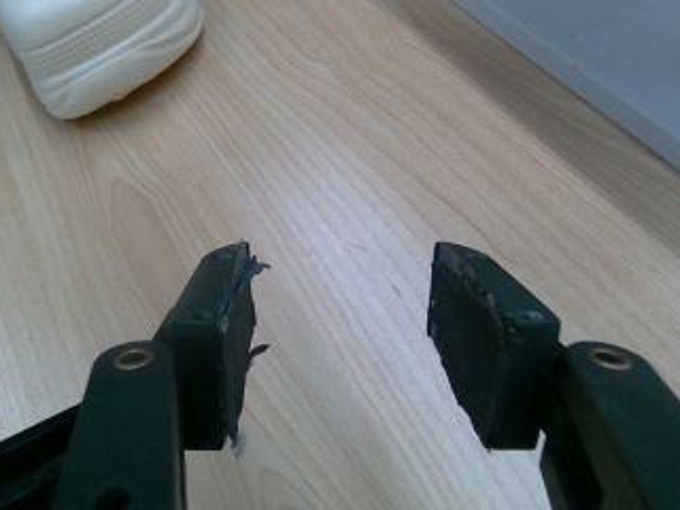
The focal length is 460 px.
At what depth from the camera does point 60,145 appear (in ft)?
0.796

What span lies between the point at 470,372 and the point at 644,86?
0.213 m

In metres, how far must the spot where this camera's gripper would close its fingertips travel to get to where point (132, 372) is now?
0.058

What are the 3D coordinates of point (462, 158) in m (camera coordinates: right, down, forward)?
(0.058, -0.046, 0.227)

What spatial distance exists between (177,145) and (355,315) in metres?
0.133

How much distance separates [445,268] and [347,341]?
97 mm

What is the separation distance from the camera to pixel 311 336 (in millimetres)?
188

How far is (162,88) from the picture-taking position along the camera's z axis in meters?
0.259

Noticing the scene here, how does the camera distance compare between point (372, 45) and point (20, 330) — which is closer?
point (20, 330)

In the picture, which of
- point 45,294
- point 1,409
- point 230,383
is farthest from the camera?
point 45,294

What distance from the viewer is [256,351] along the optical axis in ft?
0.606

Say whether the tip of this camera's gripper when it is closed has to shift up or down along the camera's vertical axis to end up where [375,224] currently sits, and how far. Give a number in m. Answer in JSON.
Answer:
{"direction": "up", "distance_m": 0.020}

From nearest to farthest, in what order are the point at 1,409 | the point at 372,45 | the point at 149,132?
the point at 1,409, the point at 149,132, the point at 372,45

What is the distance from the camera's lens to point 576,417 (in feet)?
0.213

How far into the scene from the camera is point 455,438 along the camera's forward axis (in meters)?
0.169

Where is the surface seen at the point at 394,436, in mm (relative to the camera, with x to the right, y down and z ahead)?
(19, 66, 169)

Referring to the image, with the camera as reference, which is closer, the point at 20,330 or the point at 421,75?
the point at 20,330

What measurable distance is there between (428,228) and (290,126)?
0.091 meters

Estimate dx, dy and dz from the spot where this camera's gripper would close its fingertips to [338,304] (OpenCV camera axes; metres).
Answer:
(-0.001, 0.014, 0.081)

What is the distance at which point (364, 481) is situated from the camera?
163 mm

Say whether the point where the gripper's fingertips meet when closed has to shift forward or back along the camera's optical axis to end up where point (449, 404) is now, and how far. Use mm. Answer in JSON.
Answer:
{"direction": "forward", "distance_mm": 61}

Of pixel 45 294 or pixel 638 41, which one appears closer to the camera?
pixel 45 294

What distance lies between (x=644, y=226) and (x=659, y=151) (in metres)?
0.041

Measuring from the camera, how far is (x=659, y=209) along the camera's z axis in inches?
8.25

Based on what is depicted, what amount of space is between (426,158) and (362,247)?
5.8cm

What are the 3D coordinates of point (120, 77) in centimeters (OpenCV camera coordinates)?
(-11.6, -9.4, 23.4)

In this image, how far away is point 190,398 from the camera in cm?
7.3
